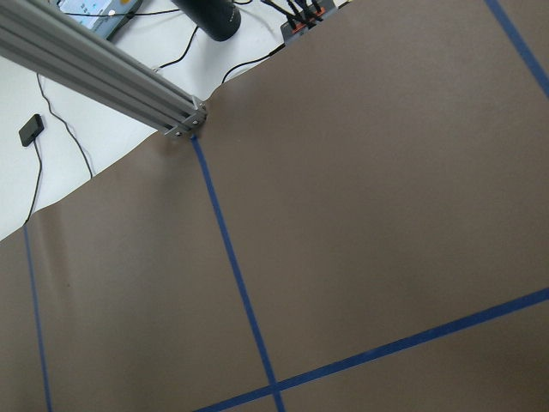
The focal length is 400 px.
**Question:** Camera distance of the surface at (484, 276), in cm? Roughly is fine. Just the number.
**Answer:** 39

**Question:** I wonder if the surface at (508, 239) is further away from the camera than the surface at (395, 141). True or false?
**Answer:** false

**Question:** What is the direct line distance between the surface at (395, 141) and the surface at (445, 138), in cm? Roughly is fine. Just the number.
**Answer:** 5

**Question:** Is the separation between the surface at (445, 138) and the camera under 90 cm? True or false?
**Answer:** true

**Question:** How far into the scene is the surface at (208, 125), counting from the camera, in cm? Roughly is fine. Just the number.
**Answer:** 58

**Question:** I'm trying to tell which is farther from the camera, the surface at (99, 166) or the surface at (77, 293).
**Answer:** surface at (99, 166)

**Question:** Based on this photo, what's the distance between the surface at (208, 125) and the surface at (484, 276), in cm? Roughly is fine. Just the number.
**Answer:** 40

